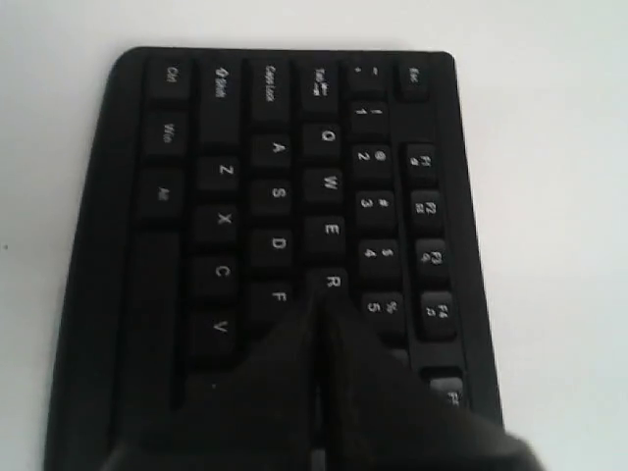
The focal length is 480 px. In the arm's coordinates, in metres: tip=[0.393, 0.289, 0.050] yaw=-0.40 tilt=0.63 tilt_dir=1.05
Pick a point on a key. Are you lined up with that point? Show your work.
Key: pixel (269, 74)
Going straight down, the gripper lands at: (298, 351)
Gap right in the picture ≈ -0.015 m
Gap up in the picture ≈ 0.104 m
Picture right, in the arm's axes = (cos(yaw), sin(yaw)) = (cos(-0.40), sin(-0.40)) = (0.921, -0.389)
Picture up, in the arm's axes = (-sin(yaw), cos(yaw)) = (0.389, 0.921)
Move = gap right × picture right + gap up × picture up = -0.015 × (0.921, -0.389) + 0.104 × (0.389, 0.921) = (0.027, 0.102) m
Target = tip + move = (0.393, 0.289) + (0.027, 0.102) = (0.420, 0.391) m
Distance to move = √(0.027² + 0.102²) = 0.106 m
Lined up (within 0.02 m)? 0.106 ≥ 0.02, so no
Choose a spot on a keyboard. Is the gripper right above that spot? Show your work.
Keyboard: pixel (256, 177)
Going straight down, the gripper lands at: (298, 351)
Gap right in the picture ≈ -0.018 m
Gap up in the picture ≈ 0.062 m
Picture right, in the arm's axes = (cos(yaw), sin(yaw)) = (cos(-0.40), sin(-0.40)) = (0.921, -0.389)
Picture up, in the arm's axes = (-sin(yaw), cos(yaw)) = (0.389, 0.921)
Move = gap right × picture right + gap up × picture up = -0.018 × (0.921, -0.389) + 0.062 × (0.389, 0.921) = (0.008, 0.064) m
Target = tip + move = (0.393, 0.289) + (0.008, 0.064) = (0.401, 0.353) m
Distance to move = √(0.008² + 0.064²) = 0.064 m
Lined up (within 0.02 m)? 0.064 ≥ 0.02, so no
